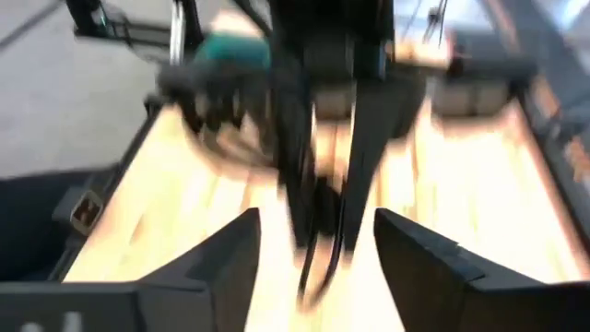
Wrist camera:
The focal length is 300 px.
Along the viewing direction, how far away is pixel (x=355, y=219)? Give it in metres. Answer: ~0.134 m
which of pixel (x=393, y=128) and pixel (x=416, y=194) does the camera see from farther away Answer: Pixel (x=416, y=194)
Who is nearer to the camera, pixel (x=301, y=217) or pixel (x=125, y=79)? Answer: Pixel (x=301, y=217)
Along the viewing direction, how far away is pixel (x=64, y=181)? Give it in metres. Answer: ~0.452 m
Please report the distance between the lens and pixel (x=427, y=131). Give it in metres. Answer: ~0.582 m
Now find how far pixel (x=64, y=181) is from pixel (x=301, y=217). Give it in metres. Answer: ~0.475 m
Distance, pixel (x=125, y=79) to pixel (x=427, y=131)? Give it in metres. Answer: ~1.845 m
